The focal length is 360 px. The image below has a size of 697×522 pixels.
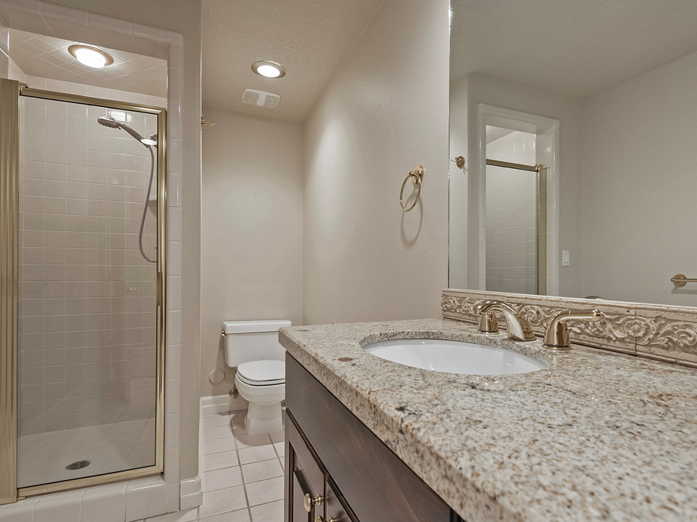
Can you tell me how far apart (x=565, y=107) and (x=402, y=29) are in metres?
0.97

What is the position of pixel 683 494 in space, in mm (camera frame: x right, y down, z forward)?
(237, 166, 256)

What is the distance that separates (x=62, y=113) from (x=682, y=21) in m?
2.14

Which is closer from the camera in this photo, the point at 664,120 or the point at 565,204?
the point at 664,120

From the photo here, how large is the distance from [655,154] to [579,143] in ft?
0.58

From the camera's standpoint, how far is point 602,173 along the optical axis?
82 centimetres

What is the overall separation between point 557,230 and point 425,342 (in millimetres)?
444

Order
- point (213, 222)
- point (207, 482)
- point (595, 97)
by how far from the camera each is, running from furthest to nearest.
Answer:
1. point (213, 222)
2. point (207, 482)
3. point (595, 97)

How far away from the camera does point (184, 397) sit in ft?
5.49

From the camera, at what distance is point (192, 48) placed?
1676 millimetres

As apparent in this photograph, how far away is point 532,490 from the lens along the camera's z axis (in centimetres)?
26

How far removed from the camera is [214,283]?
2.86 meters

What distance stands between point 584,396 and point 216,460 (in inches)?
84.9

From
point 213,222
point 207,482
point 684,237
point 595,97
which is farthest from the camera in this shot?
point 213,222

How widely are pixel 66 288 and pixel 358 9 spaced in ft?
6.27

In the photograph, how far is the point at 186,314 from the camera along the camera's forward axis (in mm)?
1682

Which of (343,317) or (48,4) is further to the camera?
(343,317)

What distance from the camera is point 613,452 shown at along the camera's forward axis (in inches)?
12.7

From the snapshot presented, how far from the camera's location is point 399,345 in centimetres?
97

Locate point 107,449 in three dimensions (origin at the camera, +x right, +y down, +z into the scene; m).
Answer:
(-1.10, 0.86, 1.67)

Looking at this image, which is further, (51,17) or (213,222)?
(213,222)

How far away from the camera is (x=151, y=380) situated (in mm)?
1682

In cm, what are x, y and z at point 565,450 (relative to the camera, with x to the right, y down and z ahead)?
(19, 17, 32)
